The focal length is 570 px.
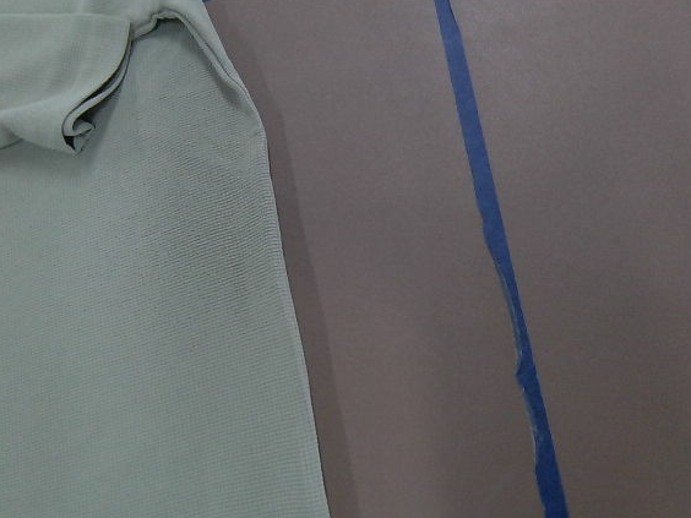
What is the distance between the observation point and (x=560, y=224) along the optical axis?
0.272 meters

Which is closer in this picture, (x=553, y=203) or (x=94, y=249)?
(x=553, y=203)

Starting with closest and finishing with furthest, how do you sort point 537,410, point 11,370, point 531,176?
point 537,410, point 531,176, point 11,370

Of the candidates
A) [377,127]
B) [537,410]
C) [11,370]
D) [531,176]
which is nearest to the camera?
[537,410]

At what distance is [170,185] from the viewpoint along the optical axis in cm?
32.6

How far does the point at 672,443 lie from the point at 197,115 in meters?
0.292

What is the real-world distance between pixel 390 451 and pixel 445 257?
0.317 ft

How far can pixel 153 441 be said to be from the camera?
0.295 metres

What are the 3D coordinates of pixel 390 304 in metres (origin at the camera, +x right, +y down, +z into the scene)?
(0.022, 0.023, 0.283)

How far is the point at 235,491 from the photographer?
277mm

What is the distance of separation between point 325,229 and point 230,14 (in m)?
0.154

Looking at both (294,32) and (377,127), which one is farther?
(294,32)

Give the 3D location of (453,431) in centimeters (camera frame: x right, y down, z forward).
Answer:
(5.0, 8.0, 26.3)

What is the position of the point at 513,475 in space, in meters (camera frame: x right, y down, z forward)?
(0.075, 0.096, 0.254)

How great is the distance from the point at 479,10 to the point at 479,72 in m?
0.037

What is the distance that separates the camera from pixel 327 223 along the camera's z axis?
30.0 centimetres

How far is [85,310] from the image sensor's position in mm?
322

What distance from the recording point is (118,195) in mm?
333

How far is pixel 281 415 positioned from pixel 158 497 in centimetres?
7.8

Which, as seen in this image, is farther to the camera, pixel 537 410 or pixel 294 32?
pixel 294 32

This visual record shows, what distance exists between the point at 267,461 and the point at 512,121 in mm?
208

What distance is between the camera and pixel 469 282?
27.6 cm

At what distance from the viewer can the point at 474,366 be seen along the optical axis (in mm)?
267
